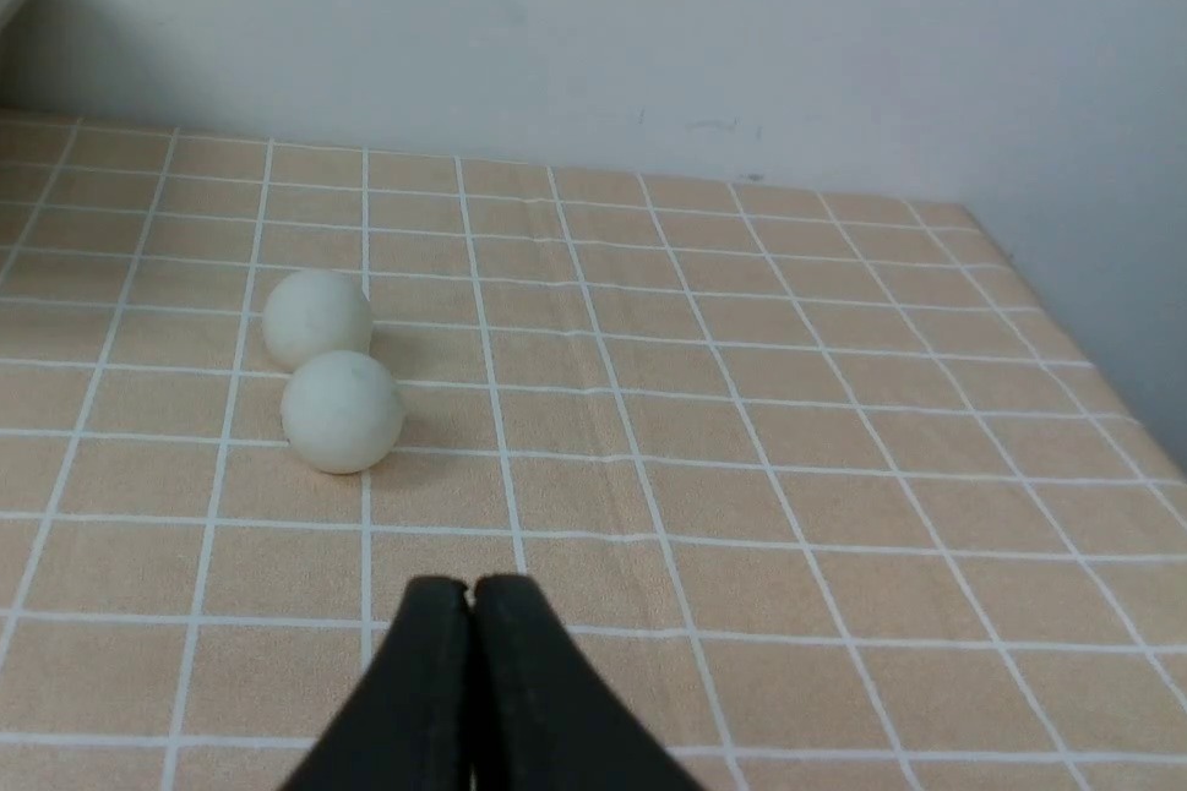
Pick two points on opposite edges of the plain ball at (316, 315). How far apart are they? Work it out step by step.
Physical size: about 3.9 cm
Endpoints: (262, 329), (368, 303)
Size in the image = sqrt((368 - 262)^2 + (329 - 303)^2) = 109 px
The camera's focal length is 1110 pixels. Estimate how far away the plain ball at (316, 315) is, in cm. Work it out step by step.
Distance = focal length * physical size / size in the image = 1110 * 3.9 / 109 = 39.7 cm
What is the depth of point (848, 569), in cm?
35.8
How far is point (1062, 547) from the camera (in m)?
0.379
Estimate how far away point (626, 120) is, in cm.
57.7
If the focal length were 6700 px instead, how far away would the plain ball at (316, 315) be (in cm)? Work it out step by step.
Distance = focal length * physical size / size in the image = 6700 * 3.9 / 109 = 239.7 cm
